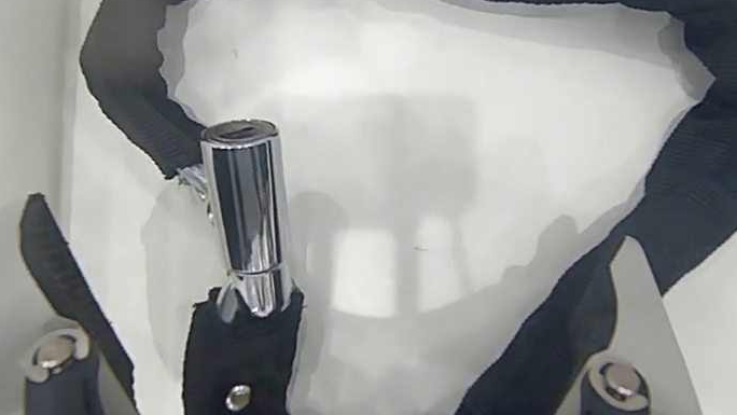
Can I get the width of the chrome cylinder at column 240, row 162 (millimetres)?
18 millimetres.

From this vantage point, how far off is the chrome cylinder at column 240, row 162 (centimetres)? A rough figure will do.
12 centimetres.

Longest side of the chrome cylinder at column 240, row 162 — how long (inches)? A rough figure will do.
2 inches.

